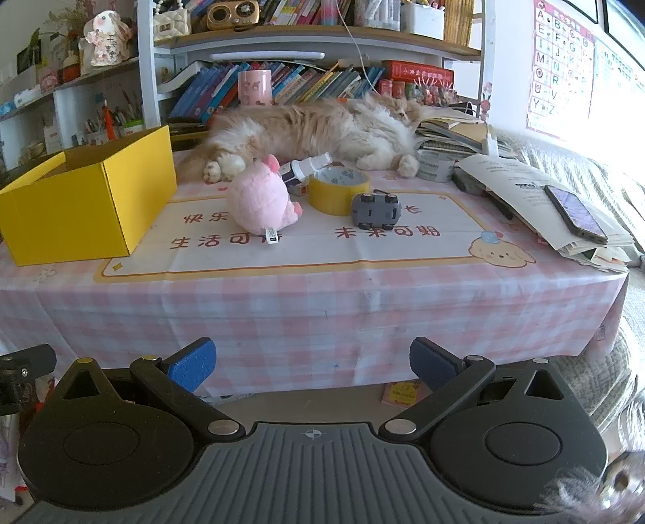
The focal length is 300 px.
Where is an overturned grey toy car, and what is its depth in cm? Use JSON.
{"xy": [374, 210], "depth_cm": 35.0}
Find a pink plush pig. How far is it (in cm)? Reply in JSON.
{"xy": [260, 201], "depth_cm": 30.8}
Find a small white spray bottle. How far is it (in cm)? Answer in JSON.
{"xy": [308, 166], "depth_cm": 38.4}
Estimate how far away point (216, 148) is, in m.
0.528
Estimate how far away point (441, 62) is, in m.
0.830
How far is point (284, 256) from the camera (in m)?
0.313
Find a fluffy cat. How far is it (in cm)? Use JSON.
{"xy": [322, 129], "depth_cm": 56.3}
